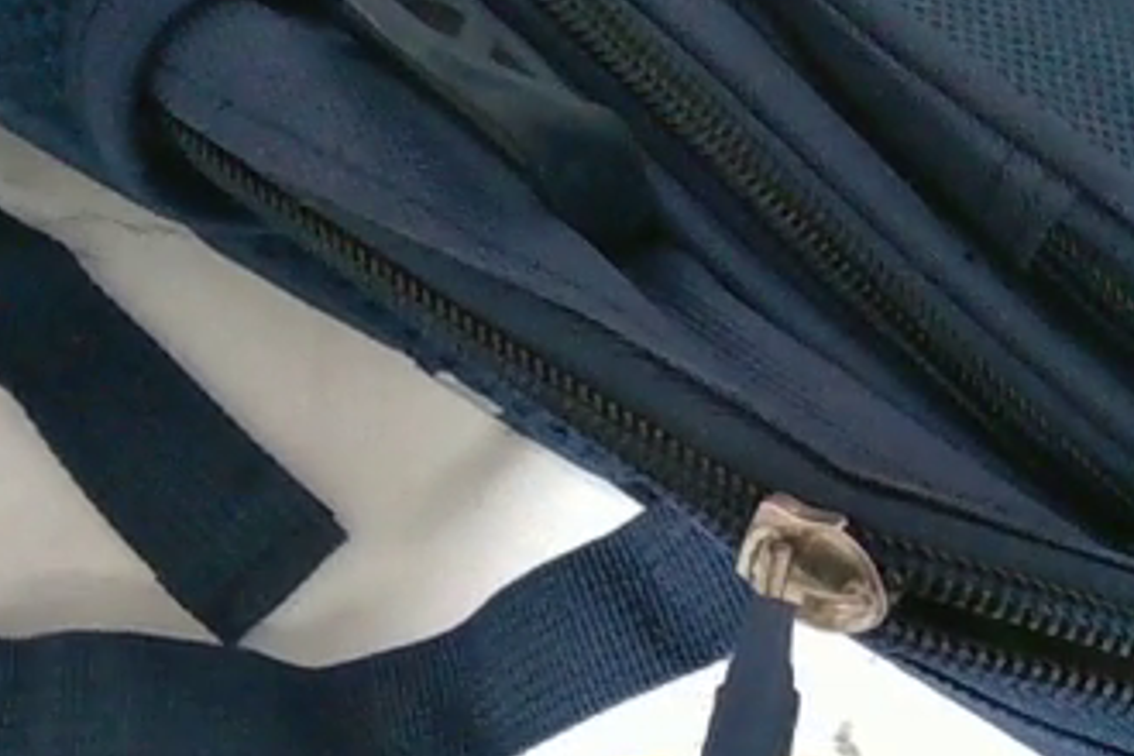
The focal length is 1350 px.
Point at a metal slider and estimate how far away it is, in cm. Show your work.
Pixel: (809, 561)
Edge pixels: (745, 530), (893, 604)
Apparent size = sqrt((893 - 745)^2 + (604 - 530)^2) = 165 px
Actual size ≈ 1.4 cm
Depth = focal length * actual size / apparent size = 1350 * 1.4 / 165 = 11.5 cm
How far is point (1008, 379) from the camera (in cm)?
15.1
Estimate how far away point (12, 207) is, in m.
0.211
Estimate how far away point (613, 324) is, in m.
0.123
